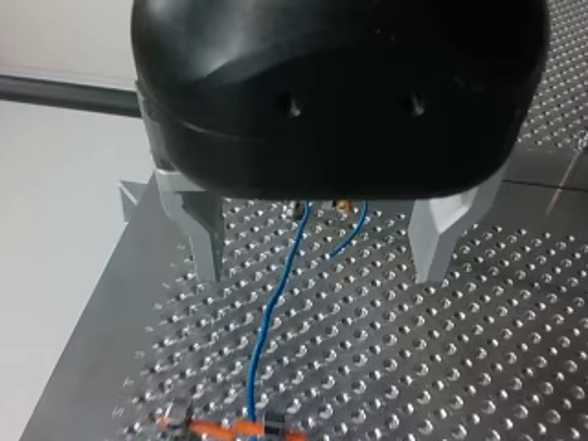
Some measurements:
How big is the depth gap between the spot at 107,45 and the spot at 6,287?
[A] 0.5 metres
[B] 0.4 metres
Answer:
[A]
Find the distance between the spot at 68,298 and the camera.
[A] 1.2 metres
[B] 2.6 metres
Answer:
[A]
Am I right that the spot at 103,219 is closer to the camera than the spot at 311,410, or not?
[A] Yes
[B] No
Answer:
[B]
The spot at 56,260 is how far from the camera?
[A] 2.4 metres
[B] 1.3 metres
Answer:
[B]
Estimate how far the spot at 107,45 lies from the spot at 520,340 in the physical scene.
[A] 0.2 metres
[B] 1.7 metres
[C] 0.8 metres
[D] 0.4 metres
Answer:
[B]
